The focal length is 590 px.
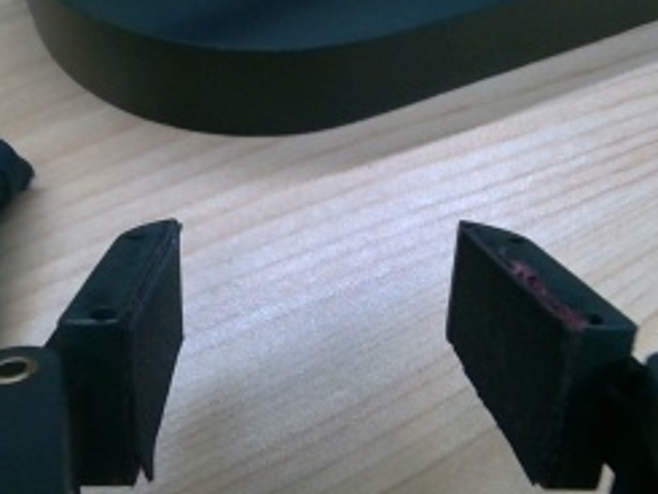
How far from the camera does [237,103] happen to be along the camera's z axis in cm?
14.6

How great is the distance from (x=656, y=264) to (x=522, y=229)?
0.032 m

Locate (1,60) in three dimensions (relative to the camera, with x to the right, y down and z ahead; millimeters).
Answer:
(-99, -56, 164)

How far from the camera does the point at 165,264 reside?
0.281ft

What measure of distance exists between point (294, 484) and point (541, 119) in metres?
0.120

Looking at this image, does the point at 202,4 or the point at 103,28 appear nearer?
the point at 103,28

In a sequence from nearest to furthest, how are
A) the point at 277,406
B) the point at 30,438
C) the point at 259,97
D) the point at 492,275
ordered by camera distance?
the point at 30,438 < the point at 492,275 < the point at 277,406 < the point at 259,97

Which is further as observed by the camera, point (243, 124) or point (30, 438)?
point (243, 124)

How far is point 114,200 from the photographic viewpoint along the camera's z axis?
0.142m

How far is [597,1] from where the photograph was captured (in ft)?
0.556

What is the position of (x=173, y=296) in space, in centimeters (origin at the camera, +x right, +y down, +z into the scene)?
(-2.5, 0.8, 9.2)

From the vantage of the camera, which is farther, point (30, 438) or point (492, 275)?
point (492, 275)

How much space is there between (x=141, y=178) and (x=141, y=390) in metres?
0.086

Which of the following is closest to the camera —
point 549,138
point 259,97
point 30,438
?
point 30,438

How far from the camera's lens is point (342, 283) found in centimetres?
13.7

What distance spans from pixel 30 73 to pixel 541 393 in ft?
0.520

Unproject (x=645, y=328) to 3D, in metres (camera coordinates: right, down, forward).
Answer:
(0.070, 0.018, 0.140)

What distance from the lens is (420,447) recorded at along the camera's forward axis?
12.0 cm

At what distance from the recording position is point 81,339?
0.067 meters

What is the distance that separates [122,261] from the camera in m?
0.081

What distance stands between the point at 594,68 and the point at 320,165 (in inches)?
3.64

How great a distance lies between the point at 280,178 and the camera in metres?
0.151

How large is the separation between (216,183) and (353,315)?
0.049 meters
